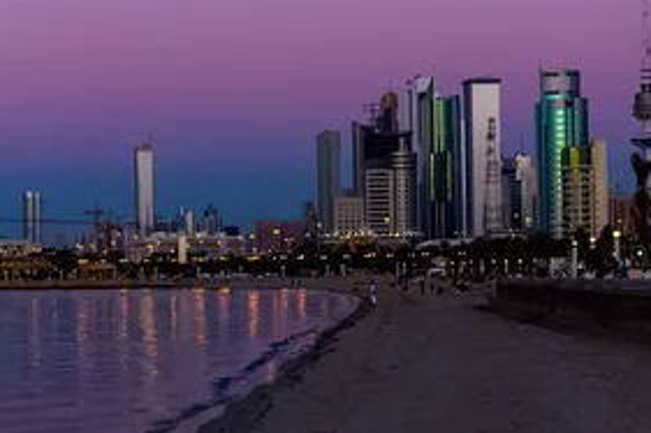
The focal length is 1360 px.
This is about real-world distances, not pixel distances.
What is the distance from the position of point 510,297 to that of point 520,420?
192ft

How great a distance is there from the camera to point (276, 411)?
888 inches

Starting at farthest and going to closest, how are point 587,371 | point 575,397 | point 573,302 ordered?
point 573,302, point 587,371, point 575,397

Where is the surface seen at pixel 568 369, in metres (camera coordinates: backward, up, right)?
(-27.03, -2.97, 4.70)

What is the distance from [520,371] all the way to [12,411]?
32.7ft

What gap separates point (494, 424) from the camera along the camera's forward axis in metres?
17.7

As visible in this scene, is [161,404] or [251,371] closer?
[161,404]

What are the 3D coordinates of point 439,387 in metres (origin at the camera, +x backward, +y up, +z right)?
(-24.50, -3.04, 2.00)

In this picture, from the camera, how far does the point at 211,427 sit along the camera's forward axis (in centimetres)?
2148

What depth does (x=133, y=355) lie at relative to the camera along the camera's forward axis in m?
44.9

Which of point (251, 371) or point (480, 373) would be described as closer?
point (480, 373)

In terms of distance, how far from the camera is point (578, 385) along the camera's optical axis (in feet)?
75.5

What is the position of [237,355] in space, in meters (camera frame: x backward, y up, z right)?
(-44.24, -4.52, -2.86)

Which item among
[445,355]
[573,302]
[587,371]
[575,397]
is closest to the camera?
[575,397]

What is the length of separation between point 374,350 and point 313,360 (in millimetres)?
2463

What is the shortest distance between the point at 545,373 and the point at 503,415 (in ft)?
24.6

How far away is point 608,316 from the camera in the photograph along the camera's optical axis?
44597 mm

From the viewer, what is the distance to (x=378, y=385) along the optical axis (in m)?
26.1

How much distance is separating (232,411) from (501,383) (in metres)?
4.83

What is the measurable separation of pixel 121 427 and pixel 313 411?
131 inches

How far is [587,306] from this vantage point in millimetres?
49419

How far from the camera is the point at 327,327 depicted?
63112mm

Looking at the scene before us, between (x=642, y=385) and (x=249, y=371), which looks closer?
(x=642, y=385)
